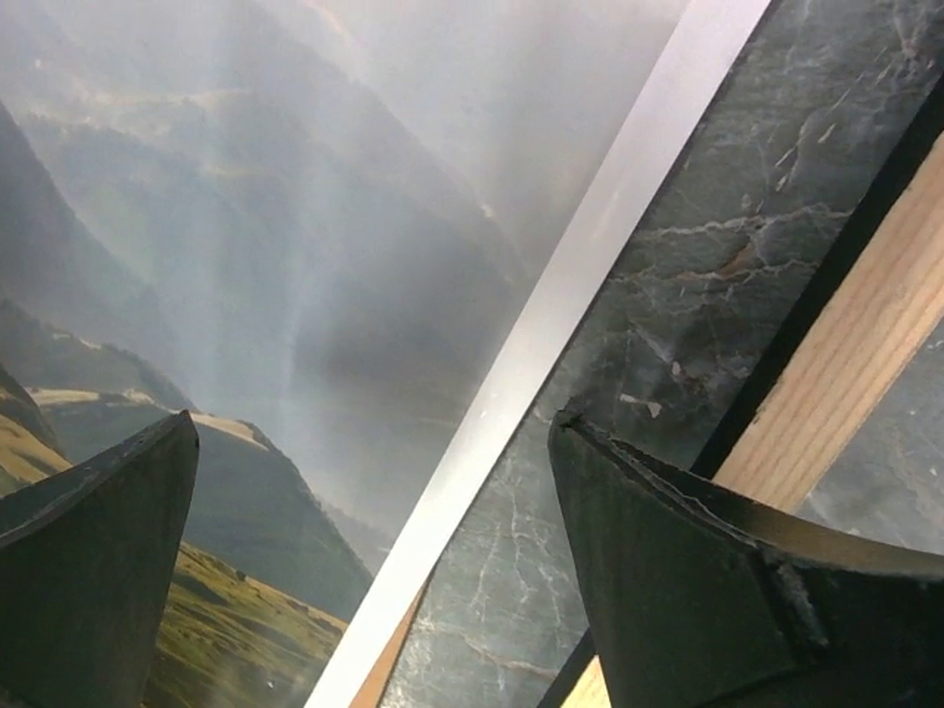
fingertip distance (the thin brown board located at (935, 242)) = 10.8 centimetres
